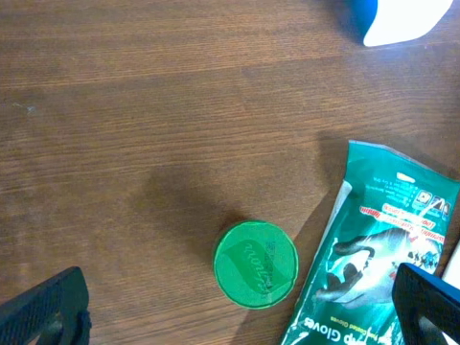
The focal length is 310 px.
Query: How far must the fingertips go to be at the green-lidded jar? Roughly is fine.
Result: About 152 mm.
